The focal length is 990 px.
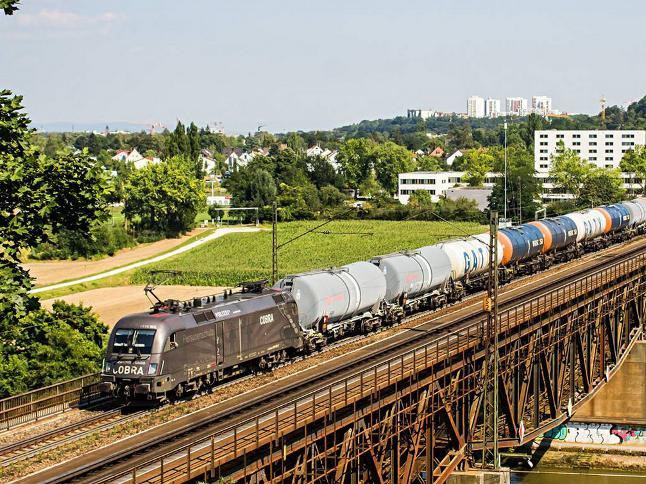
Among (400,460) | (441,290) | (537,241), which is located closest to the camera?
(400,460)

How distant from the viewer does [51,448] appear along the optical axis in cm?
2819

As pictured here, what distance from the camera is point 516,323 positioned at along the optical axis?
41.2 meters

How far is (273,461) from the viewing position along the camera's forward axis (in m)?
24.1

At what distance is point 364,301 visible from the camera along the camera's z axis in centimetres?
4602

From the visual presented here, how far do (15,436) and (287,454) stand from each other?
9.83m

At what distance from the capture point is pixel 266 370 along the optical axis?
3872 cm

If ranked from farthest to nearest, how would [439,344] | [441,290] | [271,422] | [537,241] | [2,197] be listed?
[537,241] → [441,290] → [439,344] → [271,422] → [2,197]

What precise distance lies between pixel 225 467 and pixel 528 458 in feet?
115

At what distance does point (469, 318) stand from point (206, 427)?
71.4 feet

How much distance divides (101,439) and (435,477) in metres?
11.3

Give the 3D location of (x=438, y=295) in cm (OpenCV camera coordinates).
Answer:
(640, 299, 5470)

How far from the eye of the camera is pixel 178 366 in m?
33.1

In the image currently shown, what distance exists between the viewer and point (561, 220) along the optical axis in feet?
246

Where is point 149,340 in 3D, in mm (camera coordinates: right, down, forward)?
(-5591, 3209, 32629)

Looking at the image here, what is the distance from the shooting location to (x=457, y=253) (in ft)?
186

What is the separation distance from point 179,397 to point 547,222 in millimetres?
44701

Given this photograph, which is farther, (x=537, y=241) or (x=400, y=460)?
(x=537, y=241)

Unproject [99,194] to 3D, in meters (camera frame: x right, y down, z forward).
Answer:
(-3.88, -0.82, 17.70)

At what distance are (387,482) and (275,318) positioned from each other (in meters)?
10.2

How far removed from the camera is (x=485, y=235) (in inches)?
2587

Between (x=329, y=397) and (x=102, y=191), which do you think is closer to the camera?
(x=102, y=191)

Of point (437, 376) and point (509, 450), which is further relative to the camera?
point (509, 450)
